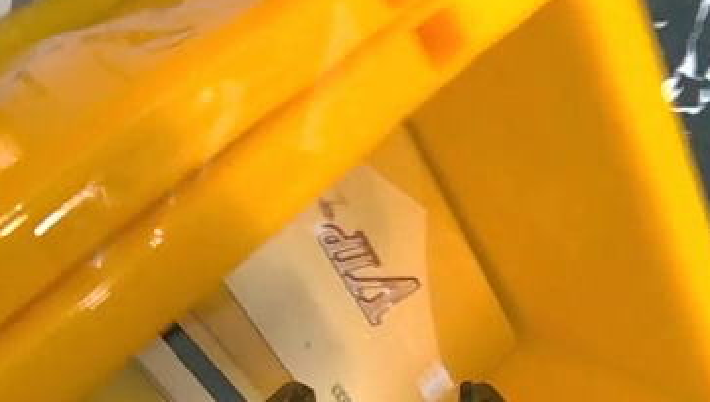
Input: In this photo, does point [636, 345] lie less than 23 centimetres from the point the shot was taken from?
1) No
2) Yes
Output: 2
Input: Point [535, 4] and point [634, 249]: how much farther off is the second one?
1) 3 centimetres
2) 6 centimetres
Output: 1
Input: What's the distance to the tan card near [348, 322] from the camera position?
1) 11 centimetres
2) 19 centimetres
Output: 2
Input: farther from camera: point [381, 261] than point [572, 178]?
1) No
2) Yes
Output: 2
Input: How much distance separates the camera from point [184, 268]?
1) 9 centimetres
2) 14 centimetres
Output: 1
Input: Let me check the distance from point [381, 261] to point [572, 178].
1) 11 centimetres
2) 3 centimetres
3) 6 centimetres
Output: 3
